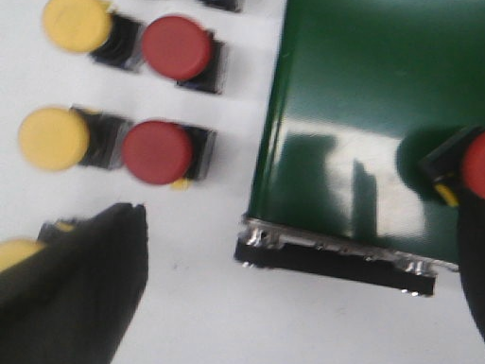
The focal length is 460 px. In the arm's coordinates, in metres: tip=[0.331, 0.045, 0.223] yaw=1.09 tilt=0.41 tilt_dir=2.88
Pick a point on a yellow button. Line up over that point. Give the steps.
Yellow button: pixel (53, 132)
Going straight down, the gripper lands at: (319, 197)
Error right in the image ≈ -0.148 m
Error up in the image ≈ 0.031 m
Image right, in the arm's axes = (cos(yaw), sin(yaw)) = (cos(1.09), sin(1.09)) = (0.462, 0.887)
Image up, in the arm's axes = (-sin(yaw), cos(yaw)) = (-0.887, 0.462)
Move = error right * image right + error up * image up = -0.148 * (0.462, 0.887) + 0.031 * (-0.887, 0.462) = (-0.096, -0.117) m
Goal = tip + move = (0.331, 0.045) + (-0.096, -0.117) = (0.235, -0.072) m
Distance to move = sqrt((-0.096)^2 + (-0.117)^2) = 0.151 m
Lined up to begin with (within 0.02 m)? 0.151 >= 0.02, so no
